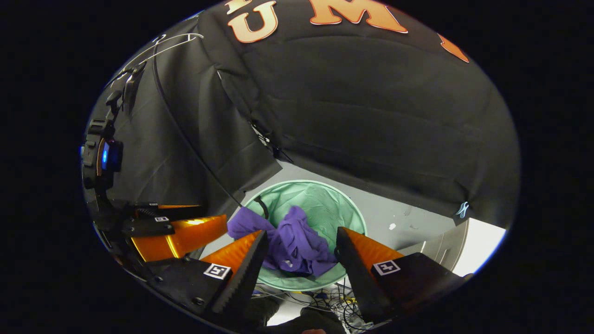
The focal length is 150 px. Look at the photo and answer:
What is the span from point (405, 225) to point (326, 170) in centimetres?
58.3

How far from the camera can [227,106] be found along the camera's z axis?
75.6 cm

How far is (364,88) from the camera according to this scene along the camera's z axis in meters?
0.412

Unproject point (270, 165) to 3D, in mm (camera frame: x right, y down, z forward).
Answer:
(-206, -40, 1094)

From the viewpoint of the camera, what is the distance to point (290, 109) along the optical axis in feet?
2.350

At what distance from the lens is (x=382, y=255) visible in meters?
0.086

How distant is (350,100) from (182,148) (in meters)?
0.848

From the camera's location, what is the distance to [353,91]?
44.4cm

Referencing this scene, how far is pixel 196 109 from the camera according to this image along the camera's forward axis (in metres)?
0.615

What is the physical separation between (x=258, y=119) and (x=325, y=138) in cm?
49.7

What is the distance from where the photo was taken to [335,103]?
53.3 cm

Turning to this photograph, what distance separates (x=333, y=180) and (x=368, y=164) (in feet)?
0.871

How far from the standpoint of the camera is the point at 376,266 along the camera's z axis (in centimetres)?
6.8

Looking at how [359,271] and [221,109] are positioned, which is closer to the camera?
[359,271]

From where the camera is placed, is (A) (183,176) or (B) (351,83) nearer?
(B) (351,83)

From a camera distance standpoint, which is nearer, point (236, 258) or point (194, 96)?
point (236, 258)

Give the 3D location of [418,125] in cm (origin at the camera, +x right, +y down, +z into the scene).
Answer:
(42.1, -18.1, 37.0)

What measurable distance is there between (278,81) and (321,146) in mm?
447

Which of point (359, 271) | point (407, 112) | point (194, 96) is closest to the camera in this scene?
point (359, 271)

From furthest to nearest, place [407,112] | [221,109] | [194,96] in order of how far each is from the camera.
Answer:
[221,109]
[194,96]
[407,112]

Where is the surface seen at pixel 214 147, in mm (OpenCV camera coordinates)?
(-505, -156, 788)

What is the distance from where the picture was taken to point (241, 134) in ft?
2.945

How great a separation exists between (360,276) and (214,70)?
3.480 feet
